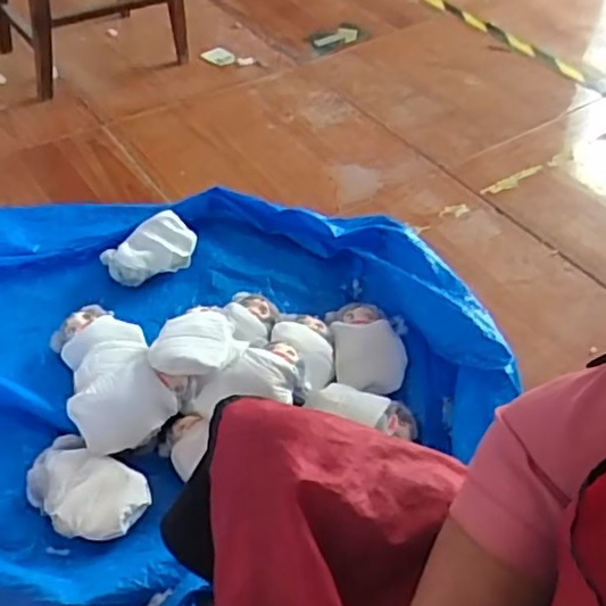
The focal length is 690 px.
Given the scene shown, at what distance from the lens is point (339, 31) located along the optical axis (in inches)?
82.97

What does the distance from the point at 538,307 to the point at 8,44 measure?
150.3cm

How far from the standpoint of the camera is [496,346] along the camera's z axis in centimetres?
105.0

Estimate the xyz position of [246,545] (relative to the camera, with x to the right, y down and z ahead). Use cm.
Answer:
(-4.3, 18.3, 52.4)

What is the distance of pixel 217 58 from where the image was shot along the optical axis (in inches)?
77.23

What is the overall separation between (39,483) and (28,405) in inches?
6.25

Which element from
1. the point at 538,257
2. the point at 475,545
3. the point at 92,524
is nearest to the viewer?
the point at 475,545

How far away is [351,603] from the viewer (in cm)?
51.0

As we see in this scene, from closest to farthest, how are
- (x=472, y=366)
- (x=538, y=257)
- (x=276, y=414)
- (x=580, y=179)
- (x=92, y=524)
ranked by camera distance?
(x=276, y=414) → (x=92, y=524) → (x=472, y=366) → (x=538, y=257) → (x=580, y=179)

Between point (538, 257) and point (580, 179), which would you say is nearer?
point (538, 257)

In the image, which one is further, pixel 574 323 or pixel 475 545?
pixel 574 323

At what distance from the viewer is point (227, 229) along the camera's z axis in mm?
1423

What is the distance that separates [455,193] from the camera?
5.153 ft

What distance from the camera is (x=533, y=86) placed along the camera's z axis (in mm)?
1943

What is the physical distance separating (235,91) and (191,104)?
12.5 centimetres

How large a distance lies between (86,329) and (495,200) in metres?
0.923

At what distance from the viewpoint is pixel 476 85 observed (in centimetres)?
190.7

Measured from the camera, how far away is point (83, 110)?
5.691ft

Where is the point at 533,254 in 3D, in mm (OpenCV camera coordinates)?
(482, -102, 1455)

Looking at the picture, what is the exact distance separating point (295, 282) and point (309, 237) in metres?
0.117

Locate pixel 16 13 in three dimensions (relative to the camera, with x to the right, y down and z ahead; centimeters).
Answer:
(-74.6, -75.5, 180.9)

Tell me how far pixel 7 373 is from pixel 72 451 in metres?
0.207
